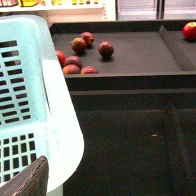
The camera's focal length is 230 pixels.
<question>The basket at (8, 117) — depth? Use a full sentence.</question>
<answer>The camera is separated from the basket at (8, 117) by 0.428 m.</answer>
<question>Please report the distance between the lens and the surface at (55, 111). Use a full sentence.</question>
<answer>The camera sees the surface at (55, 111) at a depth of 0.205 m.</answer>
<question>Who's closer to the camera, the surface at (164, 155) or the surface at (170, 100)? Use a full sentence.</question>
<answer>Between the surface at (164, 155) and the surface at (170, 100), the one more in the foreground is the surface at (164, 155).</answer>
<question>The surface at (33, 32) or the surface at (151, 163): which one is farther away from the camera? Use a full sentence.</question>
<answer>Between the surface at (33, 32) and the surface at (151, 163), the object deeper in the scene is the surface at (151, 163).</answer>
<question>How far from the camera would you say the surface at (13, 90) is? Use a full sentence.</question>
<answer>The photo places the surface at (13, 90) at a depth of 0.401 m.</answer>
